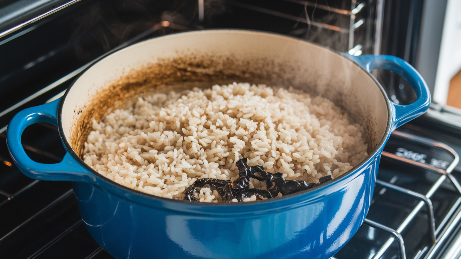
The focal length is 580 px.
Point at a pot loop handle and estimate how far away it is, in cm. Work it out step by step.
Pixel: (37, 167)
Opposite edges: (15, 115), (68, 180)
Apparent size = √((68 − 15)² + (180 − 115)²) = 84 px
Real size ≈ 6.4 cm
Distance from the camera = focal length × real size / apparent size = 580 × 6.4 / 84 = 44.2 cm
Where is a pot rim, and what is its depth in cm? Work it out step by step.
Pixel: (299, 194)
Opposite edges: (57, 122), (382, 146)
Apparent size = √((382 − 57)² + (146 − 122)²) = 326 px
Real size ≈ 24.2 cm
Distance from the camera = focal length × real size / apparent size = 580 × 24.2 / 326 = 43.1 cm
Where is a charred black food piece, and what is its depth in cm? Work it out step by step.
Pixel: (243, 184)
Opposite edges: (184, 191), (330, 179)
Apparent size = √((330 − 184)² + (191 − 179)²) = 146 px
Real size ≈ 12.3 cm
Distance from the camera = focal length × real size / apparent size = 580 × 12.3 / 146 = 48.9 cm
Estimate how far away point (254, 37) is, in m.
0.657
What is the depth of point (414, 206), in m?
0.614
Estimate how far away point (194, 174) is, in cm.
51.7
